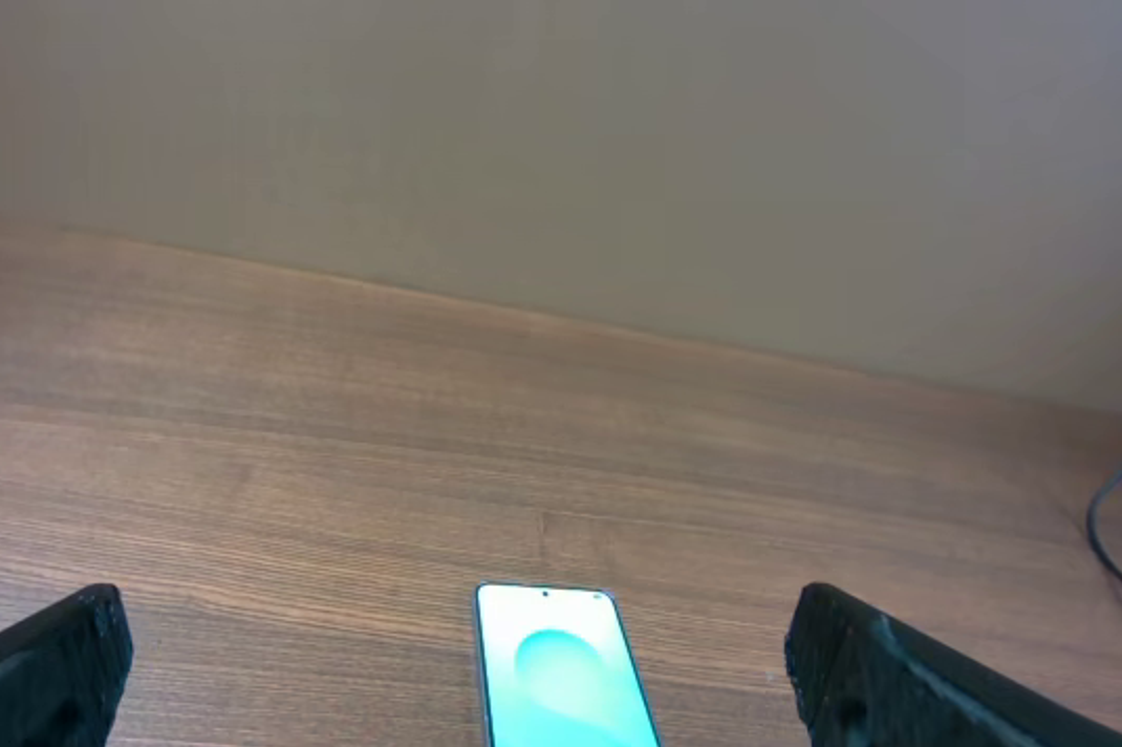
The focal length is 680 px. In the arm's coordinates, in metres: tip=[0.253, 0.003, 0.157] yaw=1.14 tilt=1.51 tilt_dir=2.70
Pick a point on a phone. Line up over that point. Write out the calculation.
Phone: at (567, 672)
Spot straight below the gripper: below the image
Gap right in the image ≈ 0.079 m
Gap up in the image ≈ 0.127 m
Image right, in the arm's axes = (cos(yaw), sin(yaw)) = (cos(1.14), sin(1.14)) = (0.418, 0.909)
Image up, in the arm's axes = (-sin(yaw), cos(yaw)) = (-0.909, 0.418)
Move = gap right × image right + gap up × image up = 0.079 × (0.418, 0.909) + 0.127 × (-0.909, 0.418) = (-0.082, 0.125) m
Goal = tip + move = (0.253, 0.003) + (-0.082, 0.125) = (0.171, 0.128) m
Distance to move = √((-0.082)² + 0.125²) = 0.149 m
Lined up to begin with (within 0.02 m)? 0.149 ≥ 0.02, so no
